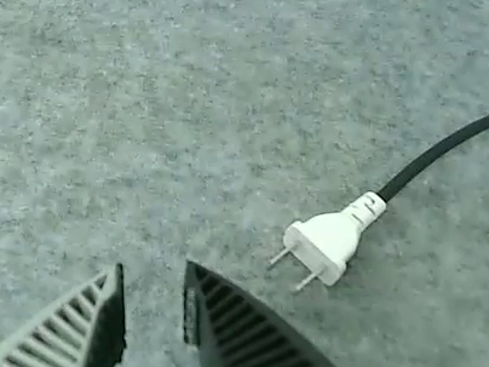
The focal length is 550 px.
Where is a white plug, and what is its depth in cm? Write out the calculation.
Location: (322, 241)
Edges: (304, 222), (352, 254)
Apparent size = √((352 − 304)² + (254 − 222)²) = 58 px
True size ≈ 2.0 cm
Distance = focal length × true size / apparent size = 550 × 2.0 / 58 = 19.0 cm
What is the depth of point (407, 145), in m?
0.233
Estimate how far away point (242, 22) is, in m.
0.268
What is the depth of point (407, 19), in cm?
27.5
